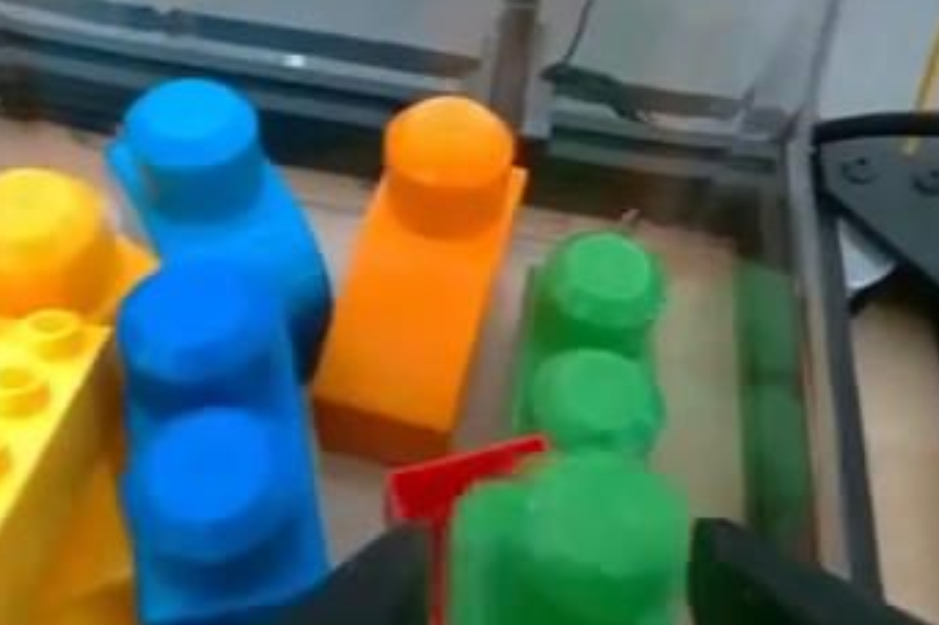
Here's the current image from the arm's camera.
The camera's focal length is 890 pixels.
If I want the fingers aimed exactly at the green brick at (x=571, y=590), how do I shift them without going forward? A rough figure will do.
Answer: Pointing the fingers straight at the green brick at (x=571, y=590) calls for a shift of 2 millimeters to the right and 6 millimeters down.
